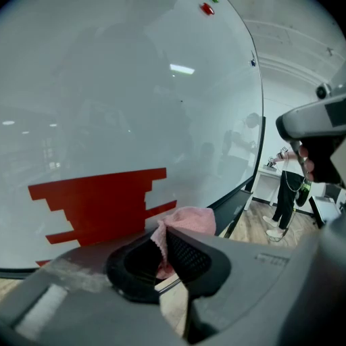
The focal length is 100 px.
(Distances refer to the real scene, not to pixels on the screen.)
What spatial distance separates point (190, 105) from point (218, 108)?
0.07 meters

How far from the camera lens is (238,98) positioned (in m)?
0.18

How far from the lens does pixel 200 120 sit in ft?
0.38

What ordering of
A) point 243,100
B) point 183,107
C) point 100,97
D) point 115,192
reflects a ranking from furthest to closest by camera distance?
1. point 243,100
2. point 183,107
3. point 115,192
4. point 100,97

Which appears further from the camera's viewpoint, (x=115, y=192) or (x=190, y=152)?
(x=190, y=152)

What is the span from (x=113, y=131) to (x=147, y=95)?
41mm

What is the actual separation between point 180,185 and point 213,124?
9.8 centimetres

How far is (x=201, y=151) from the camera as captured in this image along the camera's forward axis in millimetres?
133

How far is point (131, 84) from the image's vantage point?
0.191ft

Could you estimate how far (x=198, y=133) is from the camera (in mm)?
120

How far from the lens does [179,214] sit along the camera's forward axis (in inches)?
4.73

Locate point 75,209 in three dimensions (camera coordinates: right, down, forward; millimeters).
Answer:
(-72, 28, 54)

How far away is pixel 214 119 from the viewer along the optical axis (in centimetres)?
13.4

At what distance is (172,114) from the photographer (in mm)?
89

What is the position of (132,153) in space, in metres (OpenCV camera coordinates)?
(-0.032, -0.016, 0.076)

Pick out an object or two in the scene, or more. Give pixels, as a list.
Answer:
- cloth [185,220]

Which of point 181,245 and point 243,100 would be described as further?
point 243,100

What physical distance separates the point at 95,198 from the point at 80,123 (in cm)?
5.6
